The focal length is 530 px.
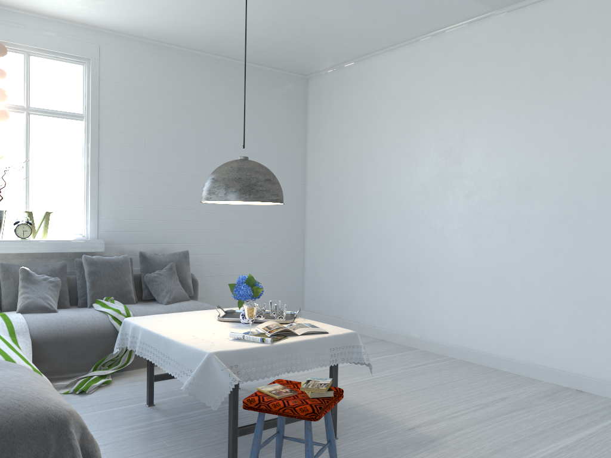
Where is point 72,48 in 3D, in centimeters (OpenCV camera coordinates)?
(-264, -215, 598)

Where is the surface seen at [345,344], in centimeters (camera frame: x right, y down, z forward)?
(27, 72, 356)

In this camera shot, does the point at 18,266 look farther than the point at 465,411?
Yes

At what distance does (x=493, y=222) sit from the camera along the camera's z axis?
548 cm

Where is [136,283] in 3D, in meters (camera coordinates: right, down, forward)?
(-1.95, 0.52, 6.11)

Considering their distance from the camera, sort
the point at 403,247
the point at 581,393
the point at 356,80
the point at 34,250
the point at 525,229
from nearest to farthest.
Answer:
the point at 581,393
the point at 525,229
the point at 34,250
the point at 403,247
the point at 356,80

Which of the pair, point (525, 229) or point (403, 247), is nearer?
point (525, 229)

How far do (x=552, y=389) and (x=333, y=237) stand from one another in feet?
11.7

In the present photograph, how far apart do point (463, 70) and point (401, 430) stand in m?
3.92

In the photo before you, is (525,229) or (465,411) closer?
(465,411)

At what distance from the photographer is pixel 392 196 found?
21.7 ft

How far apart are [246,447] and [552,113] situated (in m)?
4.03

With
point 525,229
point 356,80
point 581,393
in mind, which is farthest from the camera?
point 356,80

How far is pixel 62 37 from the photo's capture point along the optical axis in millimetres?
5921

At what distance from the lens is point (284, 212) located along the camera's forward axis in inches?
309

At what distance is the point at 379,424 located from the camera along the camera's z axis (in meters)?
3.85

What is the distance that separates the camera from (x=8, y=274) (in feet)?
17.4

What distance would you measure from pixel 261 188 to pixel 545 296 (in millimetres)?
3113

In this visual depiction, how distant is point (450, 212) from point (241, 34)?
321cm

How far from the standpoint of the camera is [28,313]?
5019 mm

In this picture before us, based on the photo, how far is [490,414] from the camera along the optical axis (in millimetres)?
4094

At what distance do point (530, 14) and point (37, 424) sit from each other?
534cm

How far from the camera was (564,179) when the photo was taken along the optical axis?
4890 mm
